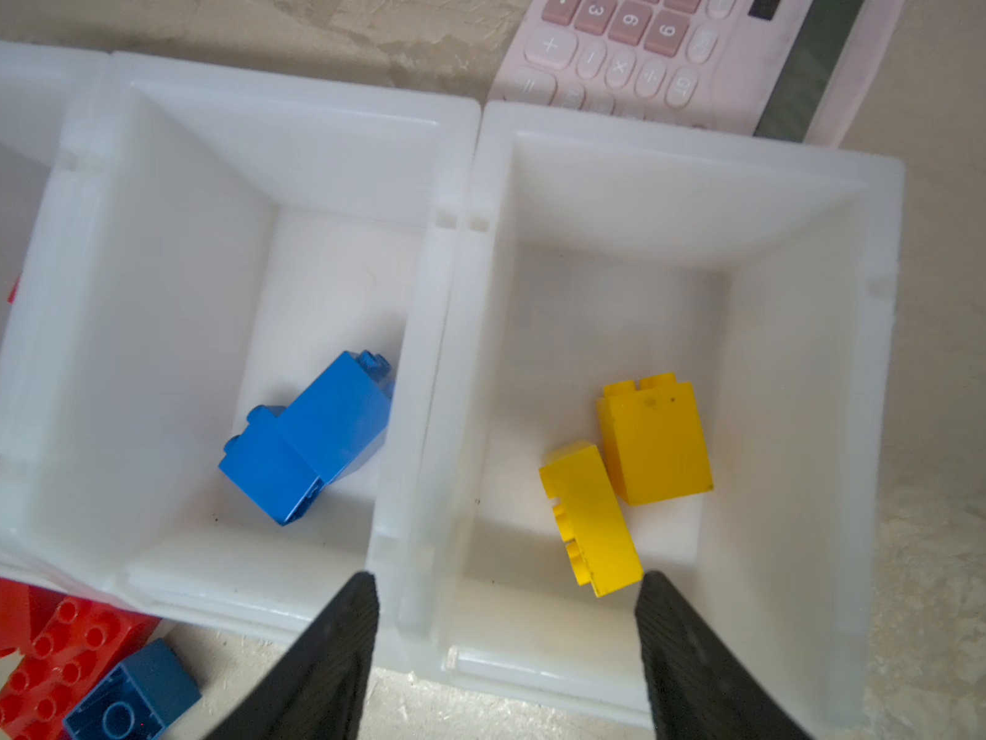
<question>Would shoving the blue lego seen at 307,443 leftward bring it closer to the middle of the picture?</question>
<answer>no</answer>
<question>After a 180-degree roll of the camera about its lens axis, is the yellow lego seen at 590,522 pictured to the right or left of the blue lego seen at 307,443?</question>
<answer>left</answer>
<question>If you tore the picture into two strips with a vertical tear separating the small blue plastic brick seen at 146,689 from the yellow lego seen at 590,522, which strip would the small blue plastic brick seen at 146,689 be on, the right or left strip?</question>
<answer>left</answer>
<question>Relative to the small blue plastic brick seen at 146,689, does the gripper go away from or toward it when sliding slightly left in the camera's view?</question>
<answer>toward</answer>
